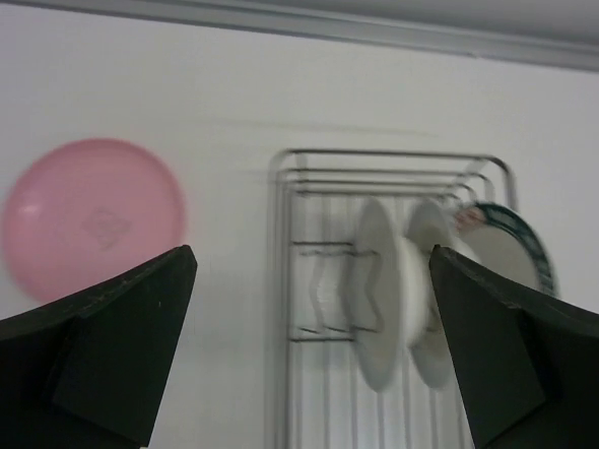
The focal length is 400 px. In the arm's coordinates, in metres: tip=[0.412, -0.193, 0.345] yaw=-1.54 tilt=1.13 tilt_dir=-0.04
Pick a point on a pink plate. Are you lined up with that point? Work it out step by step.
Pink plate: at (95, 209)
Going straight down, the gripper lands at: (282, 293)
Error right in the picture ≈ -0.220 m
Error up in the picture ≈ 0.097 m
Picture right, in the arm's axes = (cos(yaw), sin(yaw)) = (cos(-1.54), sin(-1.54)) = (0.031, -1.000)
Picture up, in the arm's axes = (-sin(yaw), cos(yaw)) = (1.000, 0.031)
Move = error right · picture right + error up · picture up = -0.220 · (0.031, -1.000) + 0.097 · (1.000, 0.031) = (0.090, 0.223) m
Target = tip + move = (0.412, -0.193) + (0.090, 0.223) = (0.502, 0.030) m
Distance to move = √(0.090² + 0.223²) = 0.240 m
Lined up (within 0.02 m)? 0.240 ≥ 0.02, so no
